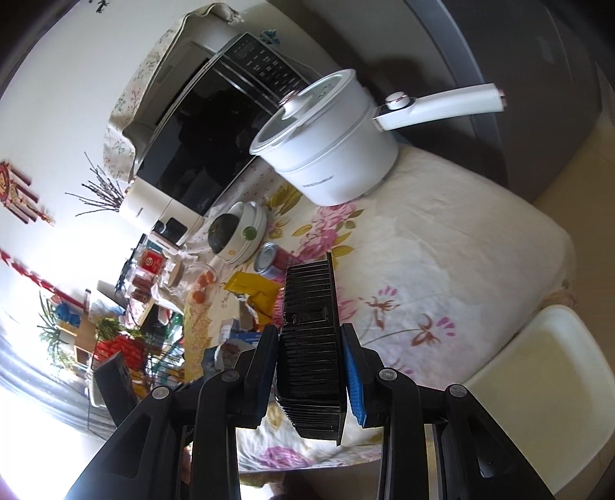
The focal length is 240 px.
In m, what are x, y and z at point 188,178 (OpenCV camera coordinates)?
(-0.302, -0.230, 0.508)

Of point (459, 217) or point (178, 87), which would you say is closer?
point (459, 217)

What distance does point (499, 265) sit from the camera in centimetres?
19.1

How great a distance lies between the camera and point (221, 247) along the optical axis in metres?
0.530

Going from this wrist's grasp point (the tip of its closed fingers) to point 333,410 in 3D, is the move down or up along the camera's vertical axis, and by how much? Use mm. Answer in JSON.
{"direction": "down", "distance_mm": 25}

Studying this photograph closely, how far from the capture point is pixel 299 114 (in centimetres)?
30.9

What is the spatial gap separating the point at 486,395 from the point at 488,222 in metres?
0.193

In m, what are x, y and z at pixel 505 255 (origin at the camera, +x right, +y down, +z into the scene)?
(0.211, -0.016, 0.189)

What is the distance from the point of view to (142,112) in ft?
1.157

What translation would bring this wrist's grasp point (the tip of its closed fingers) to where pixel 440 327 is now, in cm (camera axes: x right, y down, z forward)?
(13.5, 2.2, 8.5)

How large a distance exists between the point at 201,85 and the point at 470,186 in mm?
543

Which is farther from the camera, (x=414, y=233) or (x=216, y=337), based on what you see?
(x=216, y=337)

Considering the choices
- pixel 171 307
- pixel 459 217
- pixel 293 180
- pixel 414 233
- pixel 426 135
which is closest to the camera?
pixel 459 217

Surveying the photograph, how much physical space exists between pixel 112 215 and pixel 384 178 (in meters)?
1.088

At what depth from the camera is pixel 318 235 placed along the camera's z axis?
42.3 cm

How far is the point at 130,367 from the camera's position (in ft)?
1.574

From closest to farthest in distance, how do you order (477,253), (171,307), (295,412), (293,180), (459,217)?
(295,412) < (477,253) < (459,217) < (293,180) < (171,307)

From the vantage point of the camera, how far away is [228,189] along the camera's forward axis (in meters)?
0.597

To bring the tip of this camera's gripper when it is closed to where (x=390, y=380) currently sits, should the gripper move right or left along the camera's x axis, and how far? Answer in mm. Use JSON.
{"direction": "right", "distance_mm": 28}

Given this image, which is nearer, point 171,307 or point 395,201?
point 395,201

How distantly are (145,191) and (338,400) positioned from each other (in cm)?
77.0

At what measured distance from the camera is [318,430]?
11.1cm

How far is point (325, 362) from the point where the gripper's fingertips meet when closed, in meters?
0.033

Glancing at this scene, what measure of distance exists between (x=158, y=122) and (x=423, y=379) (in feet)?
2.470

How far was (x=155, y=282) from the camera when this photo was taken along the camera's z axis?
2.720ft

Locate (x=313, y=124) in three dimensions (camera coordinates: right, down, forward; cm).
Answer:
(0.5, -19.5, 27.3)

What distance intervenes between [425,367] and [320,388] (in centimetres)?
16.9
